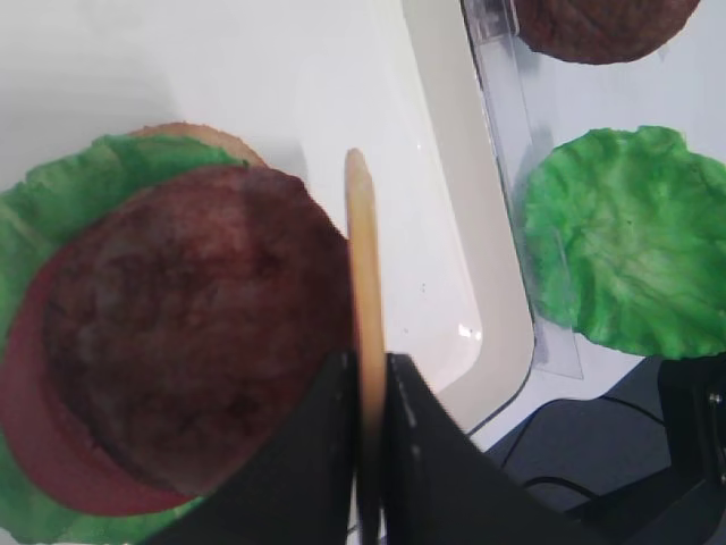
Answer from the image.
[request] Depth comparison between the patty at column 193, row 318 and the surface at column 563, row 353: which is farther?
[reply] The more distant is the surface at column 563, row 353.
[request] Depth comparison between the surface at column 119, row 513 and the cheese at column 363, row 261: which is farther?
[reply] The more distant is the surface at column 119, row 513.
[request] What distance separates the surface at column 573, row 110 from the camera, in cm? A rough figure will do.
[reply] The surface at column 573, row 110 sits about 31cm away.
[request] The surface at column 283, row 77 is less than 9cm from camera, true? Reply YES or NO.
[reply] NO
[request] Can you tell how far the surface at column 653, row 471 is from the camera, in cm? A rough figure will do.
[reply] About 47cm.
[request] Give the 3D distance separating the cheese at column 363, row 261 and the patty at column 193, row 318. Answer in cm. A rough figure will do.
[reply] roughly 7cm
